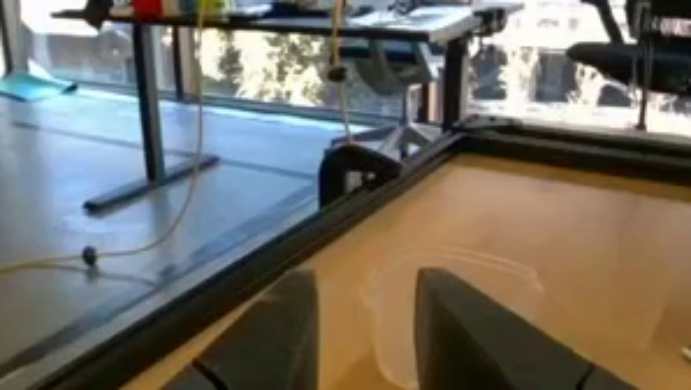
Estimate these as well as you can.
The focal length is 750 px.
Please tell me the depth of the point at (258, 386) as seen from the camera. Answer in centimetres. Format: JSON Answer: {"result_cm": 7.0}
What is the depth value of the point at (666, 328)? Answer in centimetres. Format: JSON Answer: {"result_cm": 48.8}
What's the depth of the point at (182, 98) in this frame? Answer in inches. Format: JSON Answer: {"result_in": 165.3}
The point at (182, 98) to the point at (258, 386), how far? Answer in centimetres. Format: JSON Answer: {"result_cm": 427.2}
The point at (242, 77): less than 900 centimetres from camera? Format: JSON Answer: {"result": true}
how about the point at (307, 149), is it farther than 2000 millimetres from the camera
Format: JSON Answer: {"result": true}
